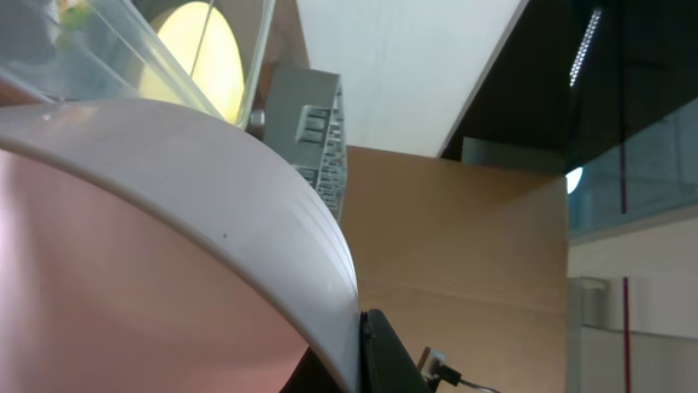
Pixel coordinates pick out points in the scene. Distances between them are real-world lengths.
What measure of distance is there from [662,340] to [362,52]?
2.47 meters

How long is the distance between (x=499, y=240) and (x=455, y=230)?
0.13 m

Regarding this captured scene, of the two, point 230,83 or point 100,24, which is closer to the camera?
point 100,24

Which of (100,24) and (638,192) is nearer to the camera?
(100,24)

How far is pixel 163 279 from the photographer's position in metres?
0.12

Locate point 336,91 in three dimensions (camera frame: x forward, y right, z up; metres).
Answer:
(0.589, -0.018, 0.159)

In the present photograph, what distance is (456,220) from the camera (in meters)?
1.16

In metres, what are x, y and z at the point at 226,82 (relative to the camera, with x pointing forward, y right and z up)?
(0.392, -0.124, 0.115)

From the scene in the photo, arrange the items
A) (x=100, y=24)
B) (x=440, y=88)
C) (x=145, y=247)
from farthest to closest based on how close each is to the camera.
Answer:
(x=440, y=88) > (x=100, y=24) > (x=145, y=247)

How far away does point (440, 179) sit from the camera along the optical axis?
119.5 centimetres

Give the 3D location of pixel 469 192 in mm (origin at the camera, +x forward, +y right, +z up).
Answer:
(1180, 364, 13)

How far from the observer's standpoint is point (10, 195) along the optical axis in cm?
9.6

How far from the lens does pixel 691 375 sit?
201.4cm

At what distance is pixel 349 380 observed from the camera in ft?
0.21

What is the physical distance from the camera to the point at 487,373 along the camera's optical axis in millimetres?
1059

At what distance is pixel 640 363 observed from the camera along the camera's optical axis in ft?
7.47

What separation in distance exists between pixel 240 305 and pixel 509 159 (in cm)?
120.3

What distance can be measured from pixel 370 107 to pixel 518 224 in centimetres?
56.5

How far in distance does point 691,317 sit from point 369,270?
6.341ft

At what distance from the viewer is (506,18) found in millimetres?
631

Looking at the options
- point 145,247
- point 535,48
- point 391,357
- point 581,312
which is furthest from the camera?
point 581,312

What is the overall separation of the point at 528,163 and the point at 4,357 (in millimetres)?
1273

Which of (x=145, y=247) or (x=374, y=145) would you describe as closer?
(x=145, y=247)
